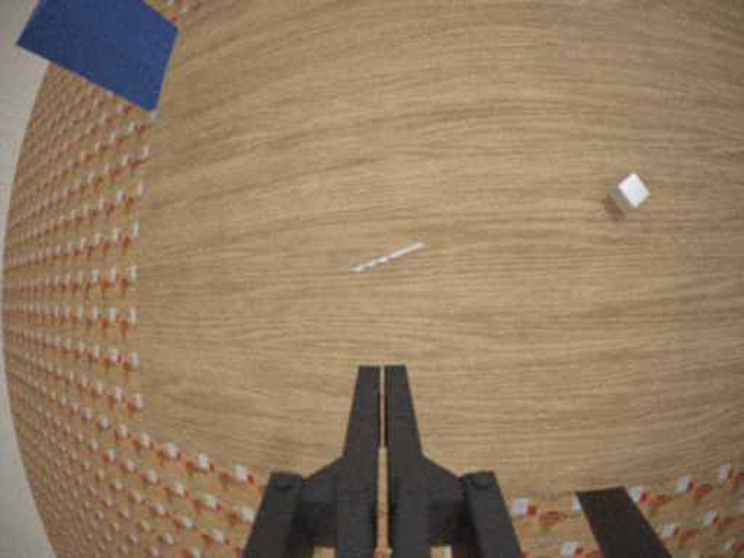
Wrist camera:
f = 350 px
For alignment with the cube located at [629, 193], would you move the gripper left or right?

Right.

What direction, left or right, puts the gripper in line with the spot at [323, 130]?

Left.

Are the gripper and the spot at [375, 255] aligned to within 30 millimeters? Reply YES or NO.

YES.

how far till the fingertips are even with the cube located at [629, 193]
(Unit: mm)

147 millimeters.

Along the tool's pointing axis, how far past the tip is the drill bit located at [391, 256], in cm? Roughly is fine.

19 centimeters.

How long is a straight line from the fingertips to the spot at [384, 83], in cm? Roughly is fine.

31 centimeters.

